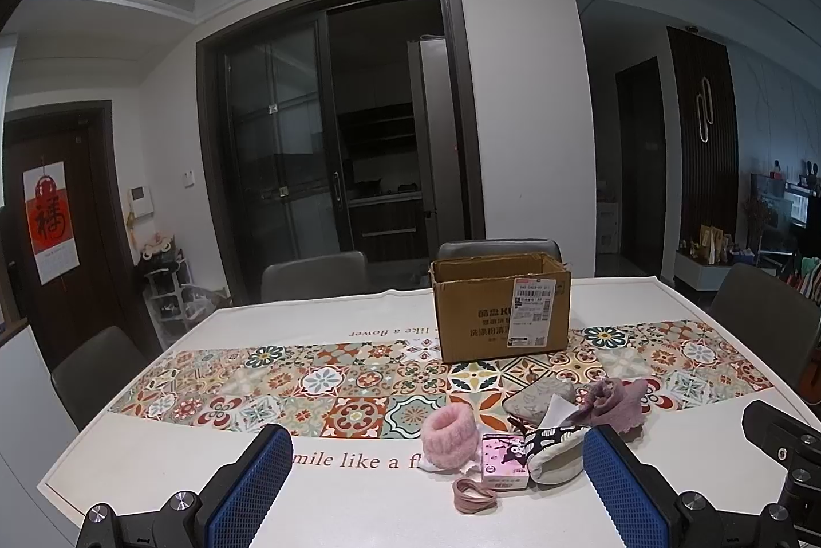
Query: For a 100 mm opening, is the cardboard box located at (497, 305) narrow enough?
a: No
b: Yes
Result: a
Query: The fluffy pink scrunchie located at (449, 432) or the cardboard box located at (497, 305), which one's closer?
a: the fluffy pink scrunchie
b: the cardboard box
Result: a
